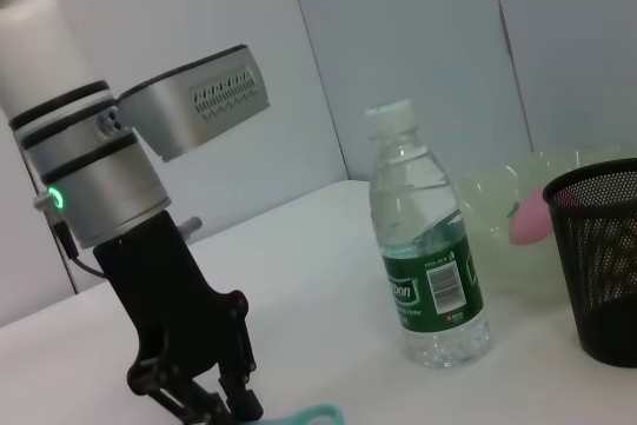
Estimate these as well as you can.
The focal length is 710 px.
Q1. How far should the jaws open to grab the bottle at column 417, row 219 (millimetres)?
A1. 57 mm

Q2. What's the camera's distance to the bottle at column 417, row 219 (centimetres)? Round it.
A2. 46 cm

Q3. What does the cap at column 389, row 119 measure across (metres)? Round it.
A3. 0.02 m

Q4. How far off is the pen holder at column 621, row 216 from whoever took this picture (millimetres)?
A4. 399 mm

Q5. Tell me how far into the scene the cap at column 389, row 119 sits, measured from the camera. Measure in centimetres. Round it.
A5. 45 cm

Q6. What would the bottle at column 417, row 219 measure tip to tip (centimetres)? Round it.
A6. 18 cm

